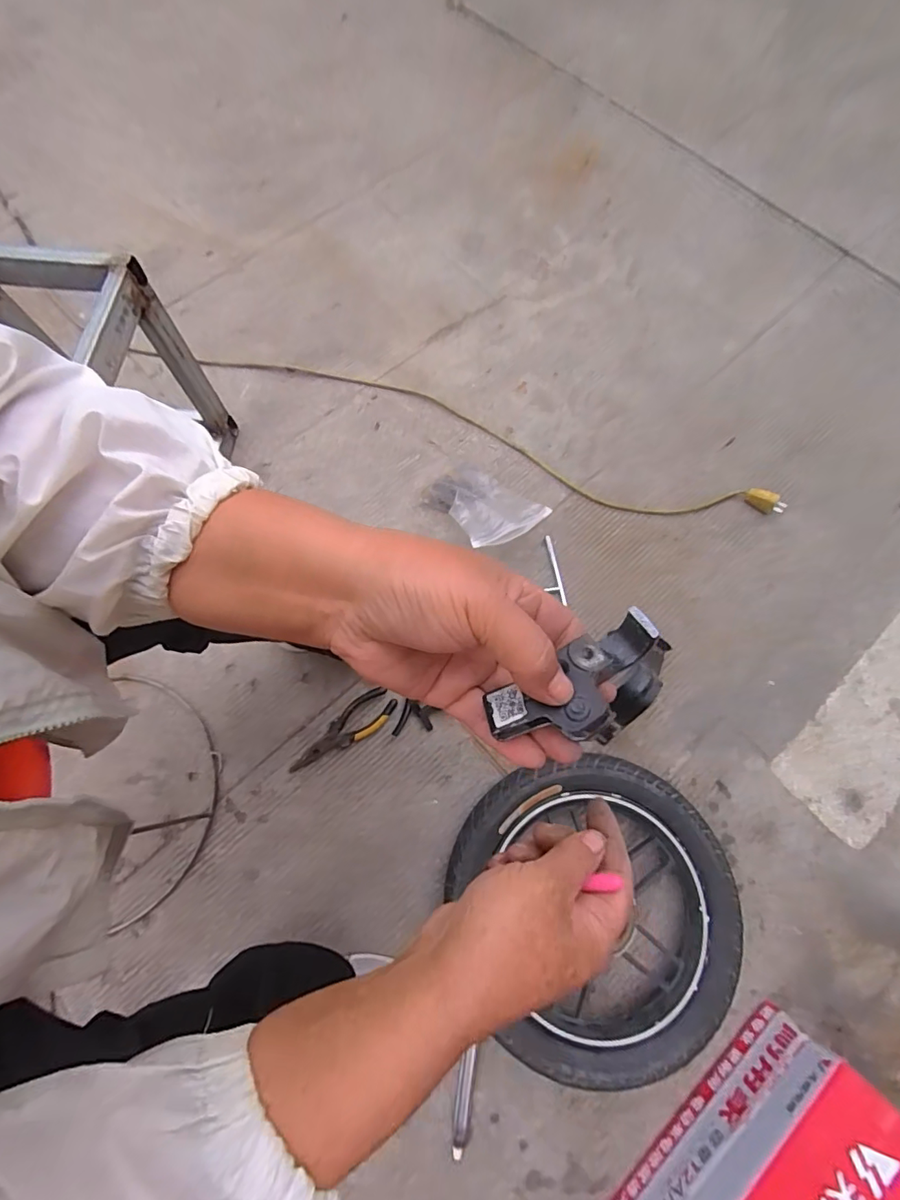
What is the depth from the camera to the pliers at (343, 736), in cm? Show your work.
Edge pixels: (292, 773), (378, 688)
True size across the line of sight ≈ 17.7 cm
Size in the image = √((378 − 292)² + (773 − 688)²) = 121 px
Focal length ≈ 500 px
Distance from the camera = focal length × true size / size in the image = 500 × 17.7 / 121 = 73.1 cm
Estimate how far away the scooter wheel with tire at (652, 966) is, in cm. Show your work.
Edge pixels: (592, 753), (592, 1090)
True size across the line of sight ≈ 43.5 cm
Size in the image = 1090 − 753 = 337 px
Distance from the camera = focal length × true size / size in the image = 500 × 43.5 / 337 = 64.5 cm
